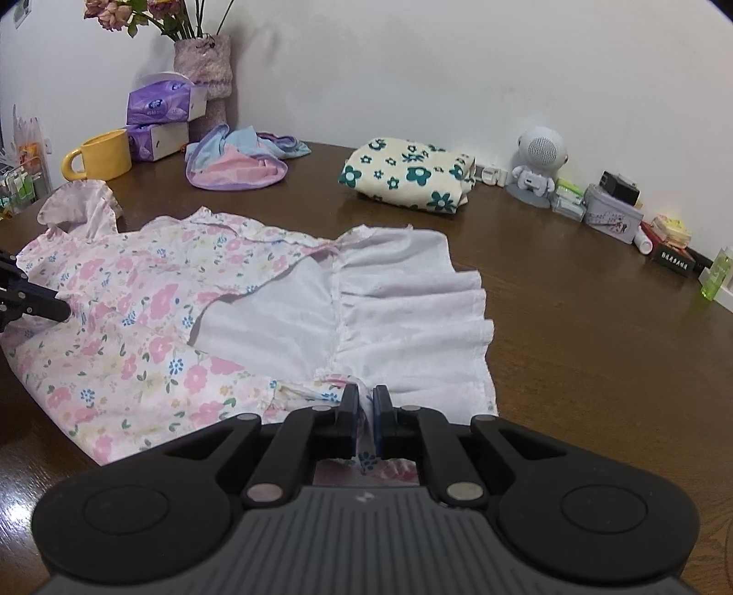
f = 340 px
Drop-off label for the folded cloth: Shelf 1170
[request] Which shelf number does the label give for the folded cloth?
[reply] Shelf 1170
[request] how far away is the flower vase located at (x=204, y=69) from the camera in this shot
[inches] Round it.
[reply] 19 in
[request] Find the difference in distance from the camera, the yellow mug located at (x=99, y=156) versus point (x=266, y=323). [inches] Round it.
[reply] 7 in
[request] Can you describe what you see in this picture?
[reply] A white and pink floral garment or cloth lies spread on a dark brown table in front of a black gripper, with a mug, a vase of flowers, folded cloths and various small items along the back.
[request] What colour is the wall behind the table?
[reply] White
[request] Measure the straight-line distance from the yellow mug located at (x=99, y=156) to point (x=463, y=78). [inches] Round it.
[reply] 25 in
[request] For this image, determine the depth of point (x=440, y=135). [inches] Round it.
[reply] 22 in
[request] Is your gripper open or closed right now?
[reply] Nearly closed
